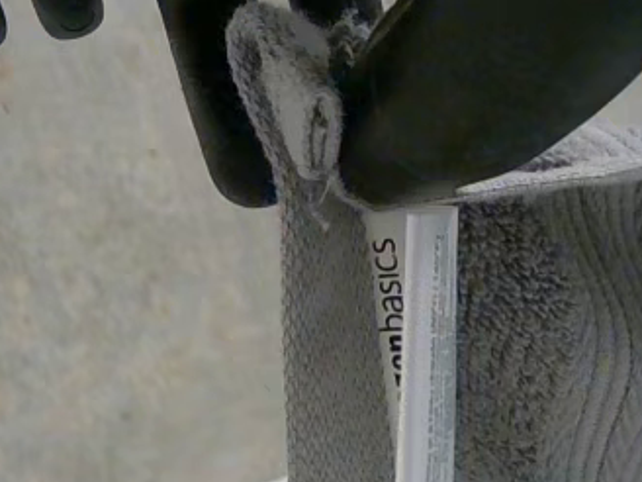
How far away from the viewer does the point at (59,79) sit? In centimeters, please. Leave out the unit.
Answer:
63.3
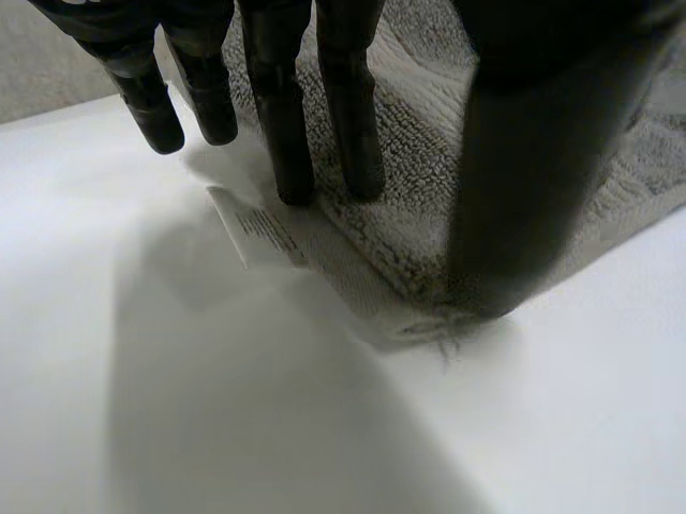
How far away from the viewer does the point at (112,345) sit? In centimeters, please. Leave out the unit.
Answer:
12.5
